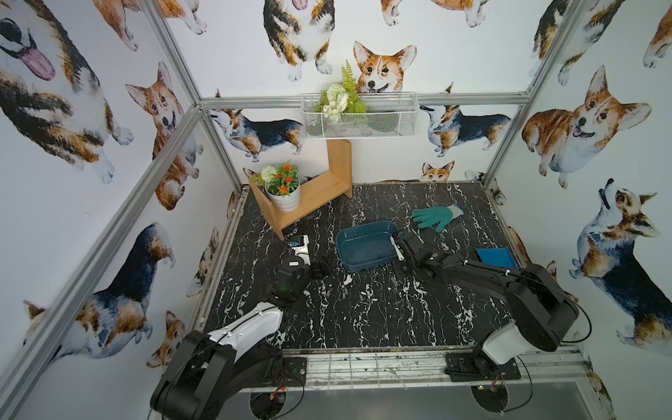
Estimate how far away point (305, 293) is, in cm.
90.9
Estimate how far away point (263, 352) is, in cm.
65.1
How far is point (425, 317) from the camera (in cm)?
85.2
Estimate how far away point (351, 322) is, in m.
0.84
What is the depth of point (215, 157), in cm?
108.8
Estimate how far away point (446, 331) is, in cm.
82.5
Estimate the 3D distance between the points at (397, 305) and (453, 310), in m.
0.18
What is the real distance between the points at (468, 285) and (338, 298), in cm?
45.7
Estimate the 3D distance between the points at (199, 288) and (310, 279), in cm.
48.3
